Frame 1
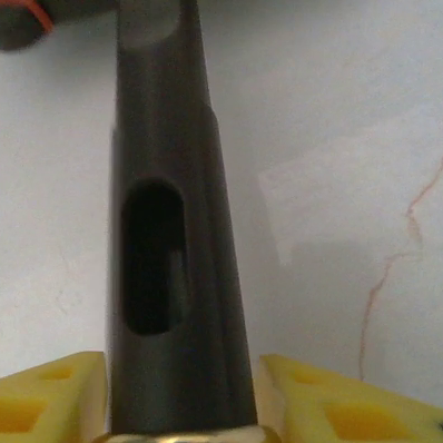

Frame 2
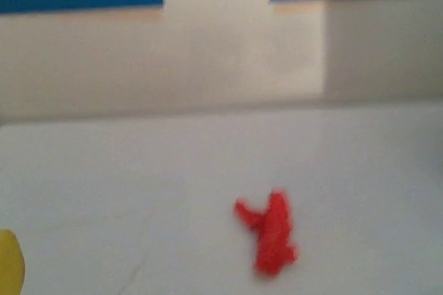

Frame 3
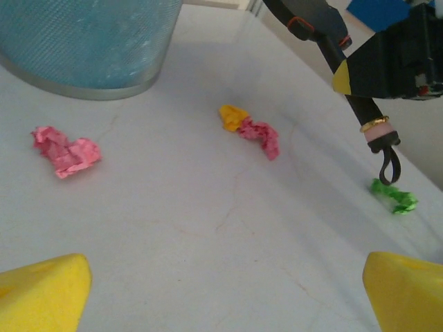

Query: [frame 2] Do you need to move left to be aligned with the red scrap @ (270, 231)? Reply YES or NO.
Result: NO
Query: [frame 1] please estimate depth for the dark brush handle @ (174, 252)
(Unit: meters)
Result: Close to 0.078 m.
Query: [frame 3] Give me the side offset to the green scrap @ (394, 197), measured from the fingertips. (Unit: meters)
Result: It comes to 0.269 m to the right.
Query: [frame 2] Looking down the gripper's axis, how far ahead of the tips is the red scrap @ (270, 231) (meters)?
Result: 0.192 m or so.
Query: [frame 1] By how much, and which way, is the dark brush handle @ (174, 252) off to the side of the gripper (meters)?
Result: Maybe 0.002 m to the left.
